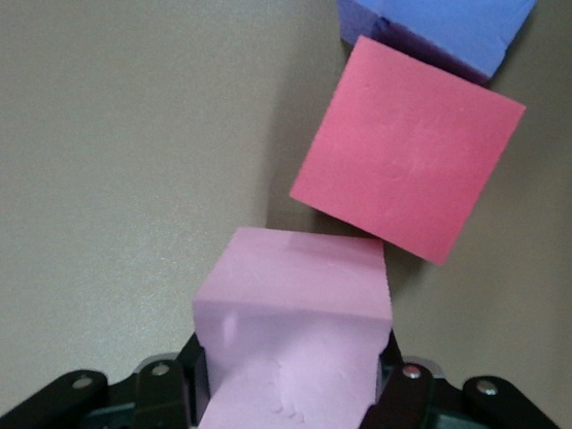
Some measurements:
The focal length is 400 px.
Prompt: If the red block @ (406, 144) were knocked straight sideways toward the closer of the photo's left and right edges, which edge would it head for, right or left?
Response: right

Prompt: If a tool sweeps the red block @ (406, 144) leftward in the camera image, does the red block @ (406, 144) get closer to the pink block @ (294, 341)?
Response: yes

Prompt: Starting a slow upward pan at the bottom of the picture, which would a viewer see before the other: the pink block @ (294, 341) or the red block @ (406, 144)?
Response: the pink block

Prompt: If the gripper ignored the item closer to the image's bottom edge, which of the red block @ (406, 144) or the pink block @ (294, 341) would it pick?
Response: the red block

